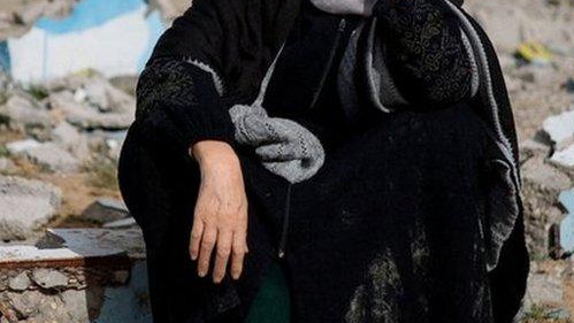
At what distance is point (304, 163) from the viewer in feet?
11.2

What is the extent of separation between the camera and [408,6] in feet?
11.2

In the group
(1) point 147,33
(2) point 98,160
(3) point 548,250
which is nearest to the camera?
(3) point 548,250

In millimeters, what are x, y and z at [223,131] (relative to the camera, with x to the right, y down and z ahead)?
(-147, -70, 3330)

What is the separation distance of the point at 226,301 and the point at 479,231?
0.62 metres

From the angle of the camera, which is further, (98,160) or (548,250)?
(98,160)

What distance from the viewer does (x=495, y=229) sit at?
347 cm

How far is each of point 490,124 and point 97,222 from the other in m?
1.58

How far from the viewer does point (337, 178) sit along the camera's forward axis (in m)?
3.34

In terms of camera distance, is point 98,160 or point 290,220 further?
point 98,160

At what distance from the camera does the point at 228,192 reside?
325 centimetres

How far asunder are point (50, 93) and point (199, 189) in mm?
2836

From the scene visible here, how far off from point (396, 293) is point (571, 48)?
14.7 feet

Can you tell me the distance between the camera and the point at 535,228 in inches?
169

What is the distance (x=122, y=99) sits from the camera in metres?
6.02

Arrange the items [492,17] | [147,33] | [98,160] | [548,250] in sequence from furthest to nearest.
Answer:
1. [492,17]
2. [147,33]
3. [98,160]
4. [548,250]

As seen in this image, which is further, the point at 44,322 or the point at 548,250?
the point at 548,250

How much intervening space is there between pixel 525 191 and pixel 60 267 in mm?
1446

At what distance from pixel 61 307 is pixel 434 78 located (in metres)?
1.11

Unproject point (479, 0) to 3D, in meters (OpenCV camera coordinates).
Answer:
(1.17, -0.98, 8.72)

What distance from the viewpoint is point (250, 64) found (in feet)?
11.8

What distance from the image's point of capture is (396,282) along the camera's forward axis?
3.36 m

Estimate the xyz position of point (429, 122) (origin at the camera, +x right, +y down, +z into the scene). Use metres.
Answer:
(0.34, -0.09, 3.38)
